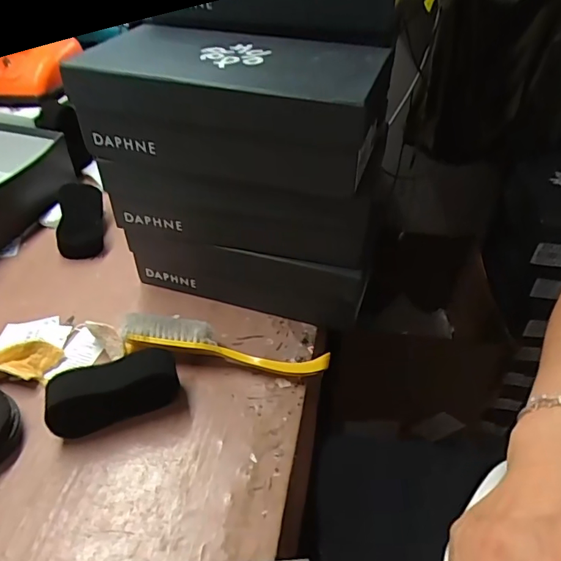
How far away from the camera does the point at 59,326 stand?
23.25 inches

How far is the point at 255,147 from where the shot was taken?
453 millimetres

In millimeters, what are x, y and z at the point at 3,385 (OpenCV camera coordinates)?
(-293, 112, 519)

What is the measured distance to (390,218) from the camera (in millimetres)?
1107

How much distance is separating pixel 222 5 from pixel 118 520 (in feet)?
1.672

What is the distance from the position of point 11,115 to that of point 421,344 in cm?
83.6

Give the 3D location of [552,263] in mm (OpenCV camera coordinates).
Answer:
(485, -30, 873)

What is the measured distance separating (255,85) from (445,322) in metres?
1.053

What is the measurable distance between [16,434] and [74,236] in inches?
11.74

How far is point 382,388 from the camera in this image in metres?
1.044

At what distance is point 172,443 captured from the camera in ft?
1.590

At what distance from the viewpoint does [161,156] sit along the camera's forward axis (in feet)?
1.622

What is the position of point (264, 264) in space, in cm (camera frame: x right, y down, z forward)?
(-1.8, -1.8, 56.0)

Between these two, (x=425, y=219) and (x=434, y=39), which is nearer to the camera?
(x=434, y=39)

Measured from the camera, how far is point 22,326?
22.96 inches

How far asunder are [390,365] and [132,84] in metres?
0.750

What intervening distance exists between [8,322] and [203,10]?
1.419ft

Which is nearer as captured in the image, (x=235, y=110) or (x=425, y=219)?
(x=235, y=110)

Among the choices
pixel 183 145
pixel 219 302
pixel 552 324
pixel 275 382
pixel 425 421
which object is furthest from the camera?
pixel 425 421

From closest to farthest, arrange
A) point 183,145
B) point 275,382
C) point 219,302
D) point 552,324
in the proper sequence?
point 552,324, point 183,145, point 275,382, point 219,302

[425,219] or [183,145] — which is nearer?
[183,145]

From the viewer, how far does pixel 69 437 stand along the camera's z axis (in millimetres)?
480

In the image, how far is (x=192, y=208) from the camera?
1.749 feet
